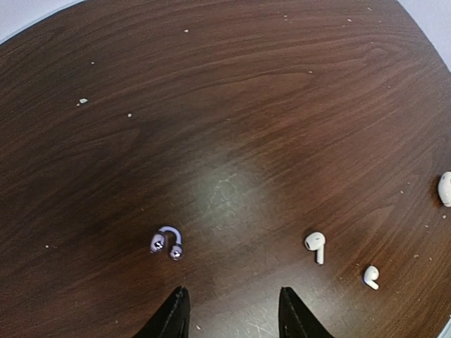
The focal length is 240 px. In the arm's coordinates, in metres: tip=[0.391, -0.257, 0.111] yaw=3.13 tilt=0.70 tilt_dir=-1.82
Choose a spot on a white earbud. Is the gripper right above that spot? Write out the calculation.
White earbud: at (371, 272)
Spot straight below the gripper: (211, 268)
Error right in the picture ~ 0.169 m
Error up in the picture ~ -0.019 m
Picture right, in the arm's axes = (cos(yaw), sin(yaw)) = (cos(3.13), sin(3.13)) = (-1.000, 0.012)
Picture up, in the arm's axes = (-sin(yaw), cos(yaw)) = (-0.012, -1.000)
Move = error right * picture right + error up * picture up = 0.169 * (-1.000, 0.012) + (-0.019) * (-0.012, -1.000) = (-0.169, 0.021) m
New position = tip + move = (0.391, -0.257) + (-0.169, 0.021) = (0.222, -0.236) m
Length of the move = sqrt((-0.169)**2 + 0.021**2) = 0.170 m
Lined up (within 0.02 m)? 0.170 >= 0.02, so no
